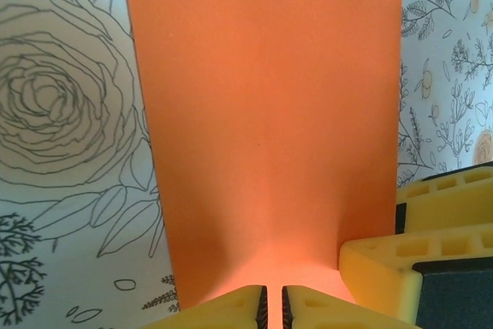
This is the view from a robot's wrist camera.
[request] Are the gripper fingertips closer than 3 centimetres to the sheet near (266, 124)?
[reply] no
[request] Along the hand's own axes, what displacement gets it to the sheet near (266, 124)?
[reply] 0.3 centimetres left; 4.1 centimetres up; 3.0 centimetres forward
